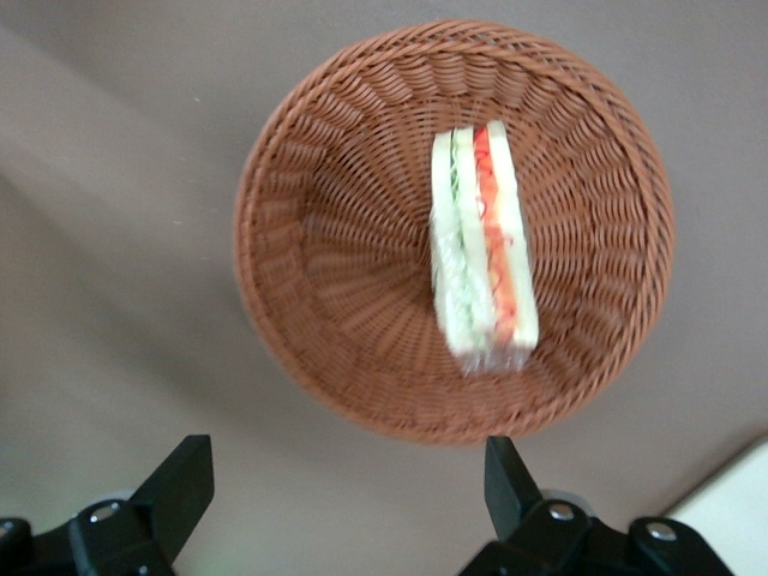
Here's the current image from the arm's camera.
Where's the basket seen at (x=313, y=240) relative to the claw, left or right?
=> Compared with the jaws, the basket seen at (x=313, y=240) is off to the left.
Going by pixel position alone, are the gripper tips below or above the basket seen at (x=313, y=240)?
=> The gripper tips appear below the basket seen at (x=313, y=240) in the picture.
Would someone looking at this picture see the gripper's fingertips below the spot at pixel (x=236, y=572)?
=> No.
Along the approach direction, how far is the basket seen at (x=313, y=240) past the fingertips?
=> For the fingertips to be even with the basket seen at (x=313, y=240), the arm must advance 9 in.
